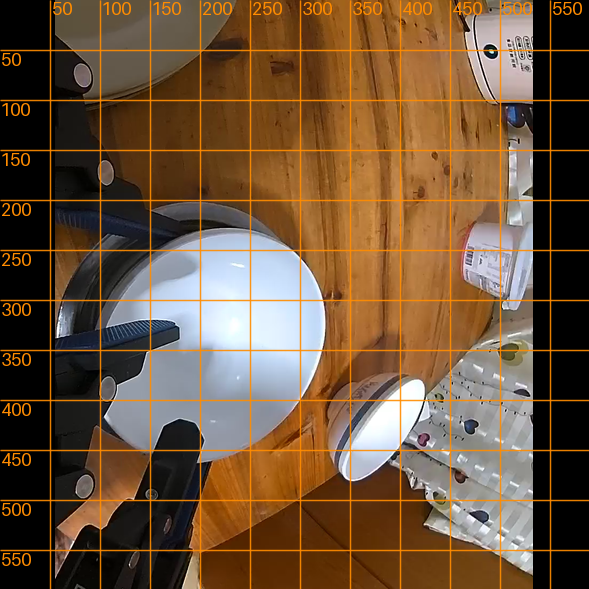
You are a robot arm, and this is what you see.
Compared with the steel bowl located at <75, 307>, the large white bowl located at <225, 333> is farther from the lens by 7.0cm.
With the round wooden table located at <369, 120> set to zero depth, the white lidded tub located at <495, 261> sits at 13.4cm.
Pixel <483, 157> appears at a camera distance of 38.7cm.
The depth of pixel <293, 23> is 16.2cm.
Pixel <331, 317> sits 26.7cm from the camera.
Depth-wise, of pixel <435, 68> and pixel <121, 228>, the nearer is pixel <121, 228>.
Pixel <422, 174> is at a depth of 29.2cm.
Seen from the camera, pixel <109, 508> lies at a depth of 19.2cm.
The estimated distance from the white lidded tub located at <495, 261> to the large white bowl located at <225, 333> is 35.4cm.
